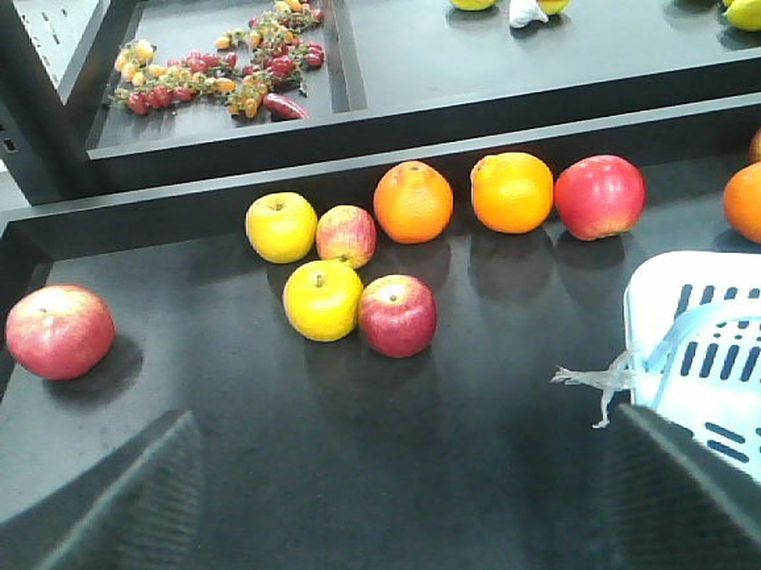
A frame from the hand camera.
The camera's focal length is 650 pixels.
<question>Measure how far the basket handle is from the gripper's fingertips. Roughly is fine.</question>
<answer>The distance from the fingertips to the basket handle is 12 inches.</answer>
